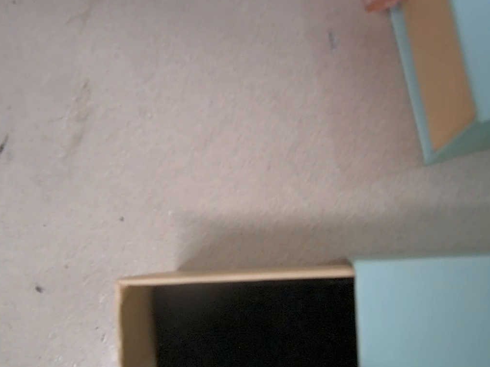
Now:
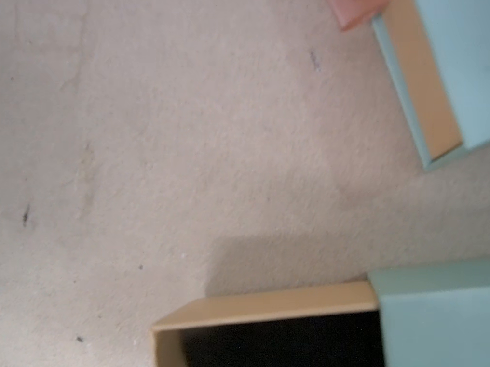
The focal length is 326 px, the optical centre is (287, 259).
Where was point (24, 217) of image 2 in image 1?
[0, 148]
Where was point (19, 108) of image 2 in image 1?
[15, 33]
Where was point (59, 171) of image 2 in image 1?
[48, 105]
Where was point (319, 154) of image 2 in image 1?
[325, 131]
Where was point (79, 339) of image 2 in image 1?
[38, 289]
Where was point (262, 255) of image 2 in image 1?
[253, 224]
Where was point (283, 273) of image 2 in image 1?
[273, 245]
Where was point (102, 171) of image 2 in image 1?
[97, 113]
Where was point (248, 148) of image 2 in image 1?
[255, 114]
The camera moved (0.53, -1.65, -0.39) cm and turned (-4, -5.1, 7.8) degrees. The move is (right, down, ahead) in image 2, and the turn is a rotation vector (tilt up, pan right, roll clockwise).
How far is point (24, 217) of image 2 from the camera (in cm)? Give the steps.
Match in image 1: (0, 148)
Lens distortion: small, but non-square pixels can throw off triangulation
Estimated depth ≈ 12.6 cm
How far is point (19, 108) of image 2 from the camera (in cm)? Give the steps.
Match in image 1: (15, 33)
Lens distortion: small, but non-square pixels can throw off triangulation
Estimated depth ≈ 12.1 cm
